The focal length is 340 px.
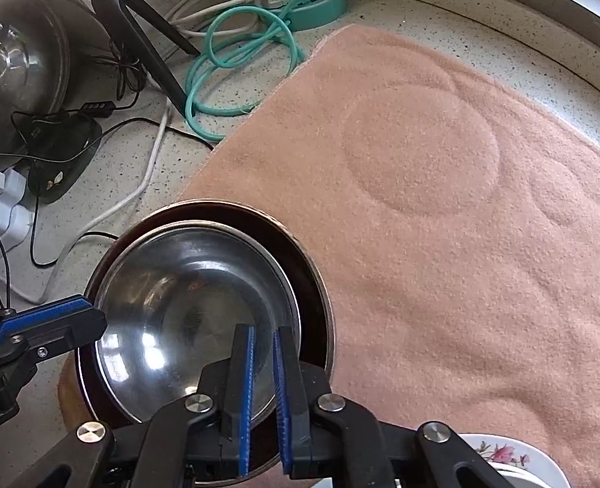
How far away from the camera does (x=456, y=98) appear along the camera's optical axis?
0.801ft

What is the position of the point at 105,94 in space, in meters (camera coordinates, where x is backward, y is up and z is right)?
(-0.398, 0.216, -0.269)

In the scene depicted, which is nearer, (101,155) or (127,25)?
(127,25)

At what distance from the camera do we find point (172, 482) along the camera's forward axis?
49 mm

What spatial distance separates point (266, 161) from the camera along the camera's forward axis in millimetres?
256

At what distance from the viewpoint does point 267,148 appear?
25.9cm

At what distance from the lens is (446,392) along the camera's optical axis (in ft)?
0.587

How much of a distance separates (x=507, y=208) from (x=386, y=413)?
15.5 cm

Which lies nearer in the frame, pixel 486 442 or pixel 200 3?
pixel 486 442

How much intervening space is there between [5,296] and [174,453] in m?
0.432

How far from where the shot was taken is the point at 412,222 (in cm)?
21.8

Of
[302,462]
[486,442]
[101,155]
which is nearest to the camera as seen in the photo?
[302,462]

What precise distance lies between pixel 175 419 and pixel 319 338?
0.087 m

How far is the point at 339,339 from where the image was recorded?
20.5cm

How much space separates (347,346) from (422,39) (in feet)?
1.079

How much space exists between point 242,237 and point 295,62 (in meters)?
0.235

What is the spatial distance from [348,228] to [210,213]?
0.096 m

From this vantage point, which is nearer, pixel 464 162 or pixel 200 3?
pixel 464 162

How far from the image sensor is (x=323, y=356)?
5.67 inches

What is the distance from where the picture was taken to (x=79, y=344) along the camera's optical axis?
13.7cm

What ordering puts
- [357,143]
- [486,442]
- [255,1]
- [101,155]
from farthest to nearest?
[101,155] > [255,1] > [357,143] > [486,442]

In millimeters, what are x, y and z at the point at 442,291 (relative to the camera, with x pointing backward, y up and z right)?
(-199, -28, 89)

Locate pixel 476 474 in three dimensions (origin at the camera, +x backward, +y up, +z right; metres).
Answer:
(-0.053, -0.047, 0.039)
